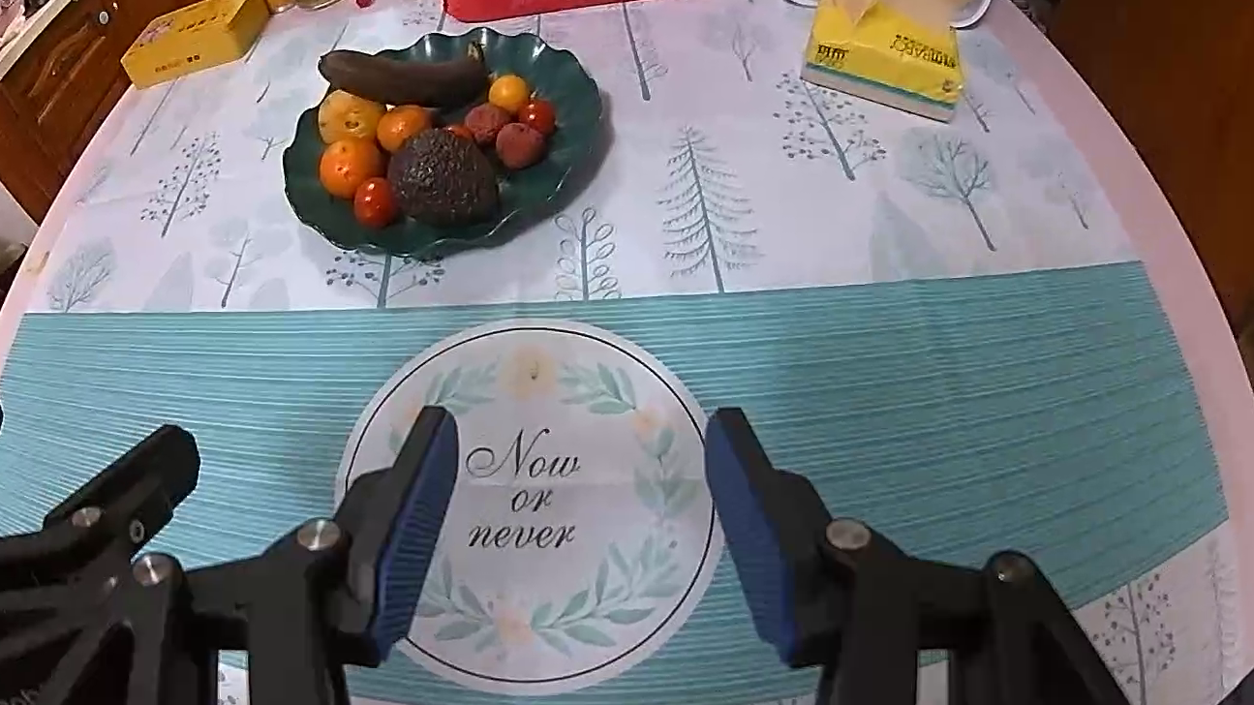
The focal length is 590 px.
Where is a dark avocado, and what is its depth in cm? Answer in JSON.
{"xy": [441, 178], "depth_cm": 33.9}
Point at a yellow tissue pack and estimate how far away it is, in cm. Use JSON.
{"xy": [881, 38], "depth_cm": 39.9}
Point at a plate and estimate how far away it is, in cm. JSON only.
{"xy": [532, 191], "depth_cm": 37.6}
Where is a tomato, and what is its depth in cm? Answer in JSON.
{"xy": [376, 208], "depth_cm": 36.2}
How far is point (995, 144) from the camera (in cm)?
40.1
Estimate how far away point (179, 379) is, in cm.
32.6
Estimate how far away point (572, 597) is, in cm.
24.8
